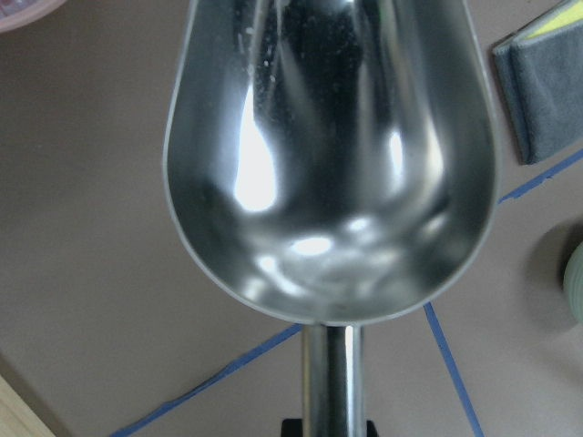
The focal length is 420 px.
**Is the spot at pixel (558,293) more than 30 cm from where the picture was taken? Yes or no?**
Yes.

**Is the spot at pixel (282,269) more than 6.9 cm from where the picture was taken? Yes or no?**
Yes.

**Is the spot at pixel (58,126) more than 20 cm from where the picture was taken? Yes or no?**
Yes.

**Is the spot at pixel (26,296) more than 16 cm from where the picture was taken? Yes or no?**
Yes.

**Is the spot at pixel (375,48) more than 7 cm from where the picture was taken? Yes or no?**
Yes.

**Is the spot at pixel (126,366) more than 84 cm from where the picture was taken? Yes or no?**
No.

